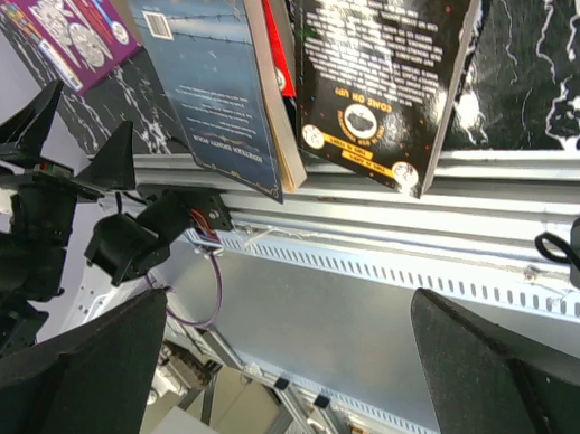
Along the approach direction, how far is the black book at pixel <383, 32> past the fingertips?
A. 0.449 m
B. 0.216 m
B.

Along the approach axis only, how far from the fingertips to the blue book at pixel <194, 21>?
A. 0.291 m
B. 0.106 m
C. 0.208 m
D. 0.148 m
A.

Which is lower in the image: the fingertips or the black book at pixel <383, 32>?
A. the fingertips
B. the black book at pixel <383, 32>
A.

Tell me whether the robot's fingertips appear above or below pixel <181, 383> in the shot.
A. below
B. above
B.

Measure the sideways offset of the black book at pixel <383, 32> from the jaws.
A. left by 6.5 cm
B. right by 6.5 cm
B.

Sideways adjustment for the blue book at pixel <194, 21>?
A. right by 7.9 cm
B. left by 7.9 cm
B.

